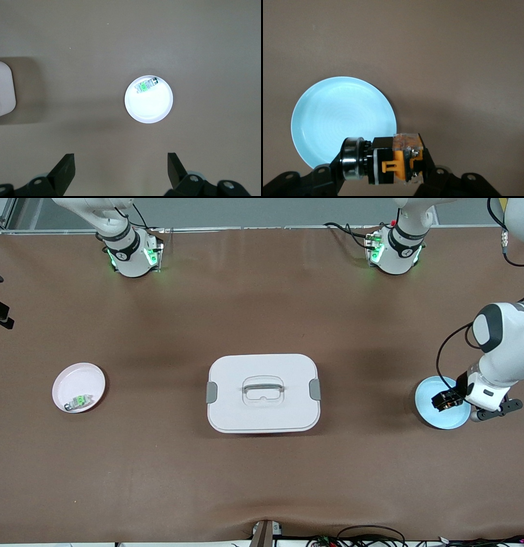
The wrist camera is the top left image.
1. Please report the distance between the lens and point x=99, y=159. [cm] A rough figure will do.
65 cm
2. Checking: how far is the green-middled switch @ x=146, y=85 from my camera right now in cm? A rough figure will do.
58 cm
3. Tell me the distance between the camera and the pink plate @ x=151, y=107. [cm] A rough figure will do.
62 cm
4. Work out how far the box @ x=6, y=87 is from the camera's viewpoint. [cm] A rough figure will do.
55 cm
